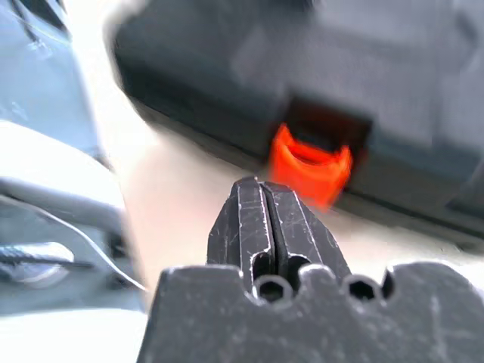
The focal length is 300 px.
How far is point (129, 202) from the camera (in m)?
0.17
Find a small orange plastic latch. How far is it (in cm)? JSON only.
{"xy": [313, 172], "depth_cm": 11.5}
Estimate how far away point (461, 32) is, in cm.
14.1
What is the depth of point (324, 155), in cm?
12.2
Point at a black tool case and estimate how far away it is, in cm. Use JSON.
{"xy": [380, 77], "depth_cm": 12.5}
